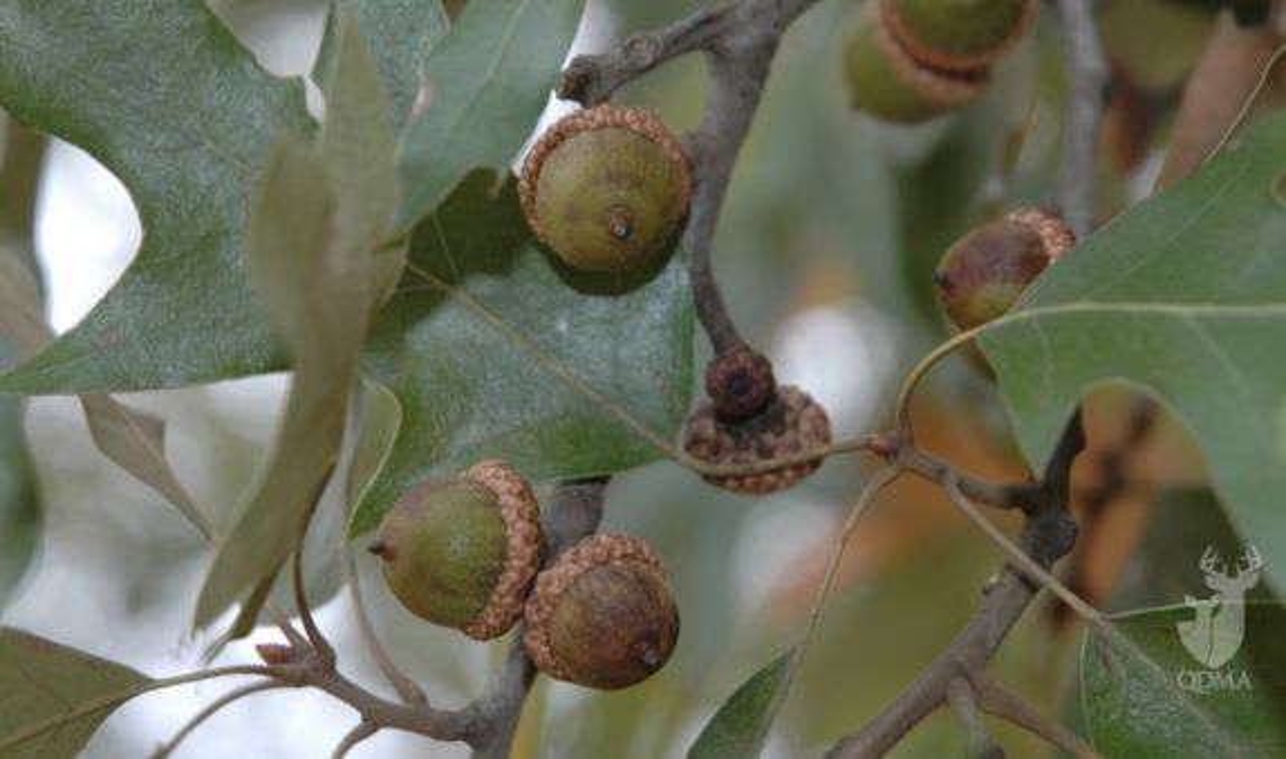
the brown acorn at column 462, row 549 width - 14 millimetres
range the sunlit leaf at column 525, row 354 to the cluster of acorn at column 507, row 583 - 21 millimetres
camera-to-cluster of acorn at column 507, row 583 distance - 163 millimetres
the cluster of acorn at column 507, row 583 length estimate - 25 millimetres
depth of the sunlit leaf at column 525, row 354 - 172 millimetres
